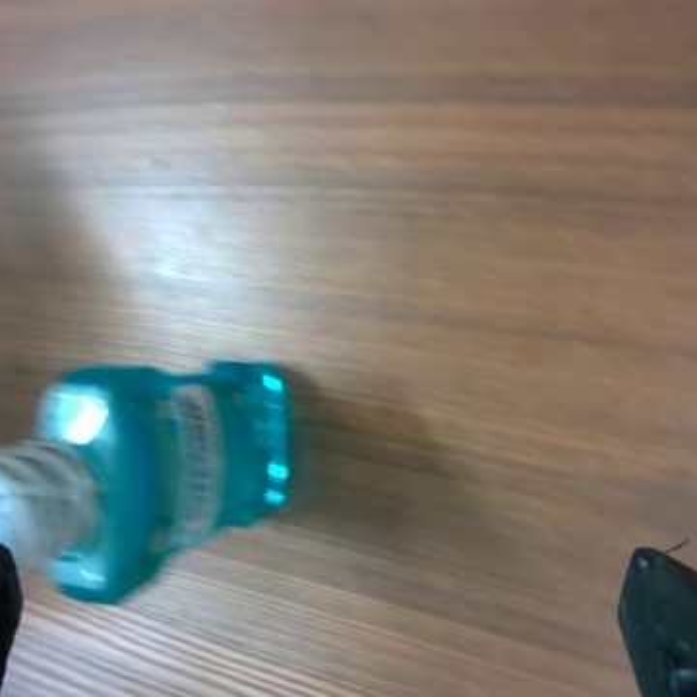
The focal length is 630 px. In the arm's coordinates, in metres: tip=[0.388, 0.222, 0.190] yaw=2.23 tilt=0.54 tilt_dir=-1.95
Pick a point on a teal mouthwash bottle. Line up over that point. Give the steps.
Teal mouthwash bottle: at (151, 465)
Going straight down, the gripper lands at: (448, 437)
Gap right in the picture ≈ -0.080 m
Gap up in the picture ≈ 0.000 m
Picture right, in the arm's axes = (cos(yaw), sin(yaw)) = (cos(2.23), sin(2.23)) = (-0.612, 0.790)
Picture up, in the arm's axes = (-sin(yaw), cos(yaw)) = (-0.790, -0.612)
Move = gap right * picture right + gap up * picture up = -0.080 * (-0.612, 0.790) + 0.000 * (-0.790, -0.612) = (0.049, -0.063) m
Goal = tip + move = (0.388, 0.222) + (0.049, -0.063) = (0.437, 0.159) m
Length of the move = sqrt(0.049^2 + (-0.063)^2) = 0.080 m
Already lined up (within 0.02 m)? 0.080 >= 0.02, so no
